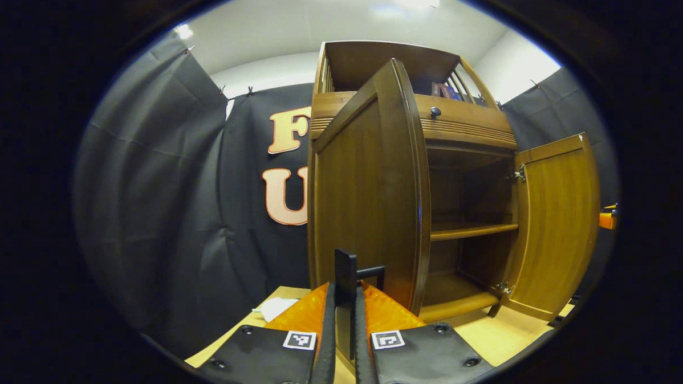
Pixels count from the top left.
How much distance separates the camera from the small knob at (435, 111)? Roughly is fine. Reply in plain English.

Roughly 0.33 m.

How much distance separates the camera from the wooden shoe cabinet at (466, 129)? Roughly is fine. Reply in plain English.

Roughly 0.34 m.

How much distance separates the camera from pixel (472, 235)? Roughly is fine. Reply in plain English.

Roughly 0.33 m.

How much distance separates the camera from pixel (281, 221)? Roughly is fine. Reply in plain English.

Roughly 0.83 m.

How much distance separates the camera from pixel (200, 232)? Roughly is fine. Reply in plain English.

Roughly 0.66 m.

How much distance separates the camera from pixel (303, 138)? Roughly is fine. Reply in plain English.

Roughly 0.86 m.

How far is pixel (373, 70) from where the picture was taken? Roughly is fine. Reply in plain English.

It's about 0.66 m away.

